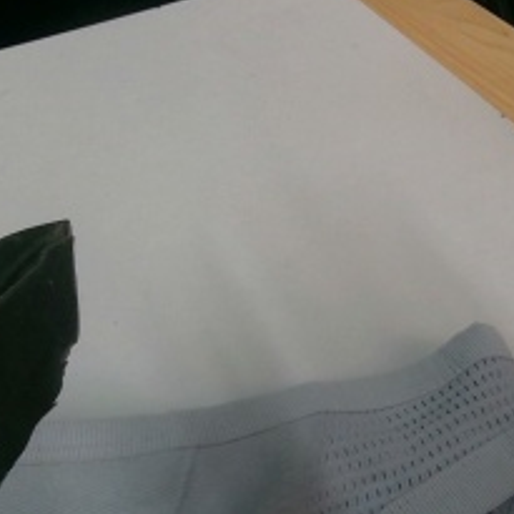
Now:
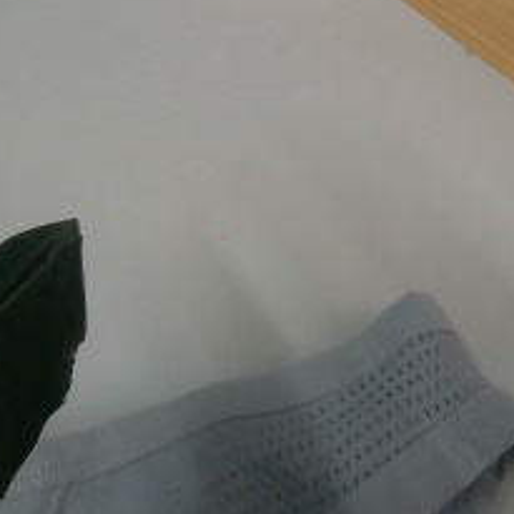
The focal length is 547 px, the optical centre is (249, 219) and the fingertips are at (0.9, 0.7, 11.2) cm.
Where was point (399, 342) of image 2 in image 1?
[466, 364]
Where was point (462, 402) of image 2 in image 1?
out of view
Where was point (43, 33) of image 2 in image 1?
[119, 74]
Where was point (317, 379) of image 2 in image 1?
[389, 391]
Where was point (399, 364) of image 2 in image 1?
[466, 383]
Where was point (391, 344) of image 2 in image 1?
[459, 365]
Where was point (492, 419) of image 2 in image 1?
out of view
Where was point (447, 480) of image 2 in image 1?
[505, 482]
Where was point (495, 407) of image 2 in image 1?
out of view
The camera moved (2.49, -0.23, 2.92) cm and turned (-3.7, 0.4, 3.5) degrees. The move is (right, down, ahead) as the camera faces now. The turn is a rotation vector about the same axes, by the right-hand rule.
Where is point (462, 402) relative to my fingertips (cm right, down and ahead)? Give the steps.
Match in image 1: out of view, so can't triangulate
Depth ≈ 13.3 cm
Right of the camera = (x - centre x) * depth / focal length = (462 - 249) * 13.3 / 547 = 5.2 cm
Down from the camera = (y - centre y) * depth / focal length = (402 - 219) * 13.3 / 547 = 4.4 cm
From the fingertips = (right, down, depth) - fingertips = (5.2, 4.4, 13.3) - (0.9, 0.7, 11.2) = (4.3, 3.7, 2.1) cm
If I closed now, would that point be between the fingertips? no
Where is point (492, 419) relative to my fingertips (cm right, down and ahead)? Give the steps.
Match in image 1: out of view, so can't triangulate
Depth ≈ 13.0 cm
Right of the camera = (x - centre x) * depth / focal length = (492 - 249) * 13.0 / 547 = 5.8 cm
Down from the camera = (y - centre y) * depth / focal length = (419 - 219) * 13.0 / 547 = 4.8 cm
From the fingertips = (right, down, depth) - fingertips = (5.8, 4.8, 13.0) - (0.9, 0.7, 11.2) = (4.9, 4.1, 1.8) cm
If I closed now, would that point be between the fingertips? no
